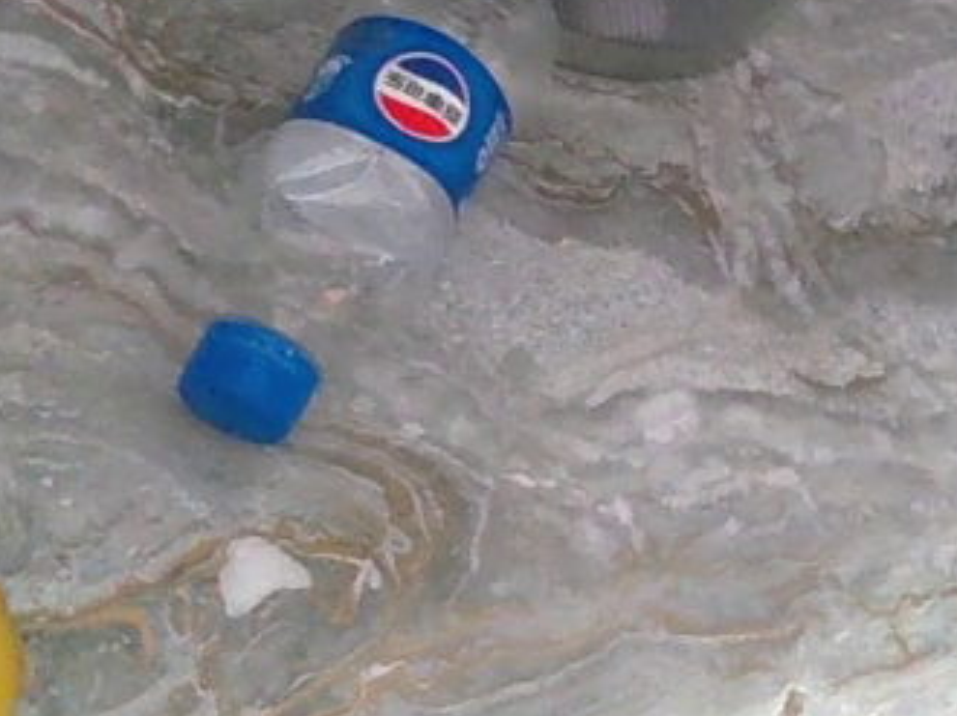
To centre the blue cap at [253, 378] in the photo, should the blue cap at [253, 378] be slid left or right, as seen from the camera? right
From the camera's view, which side of the blue-labelled bottle at [439, 59] should I push, right or left, to slide it toward the blue cap at [253, 378]? right
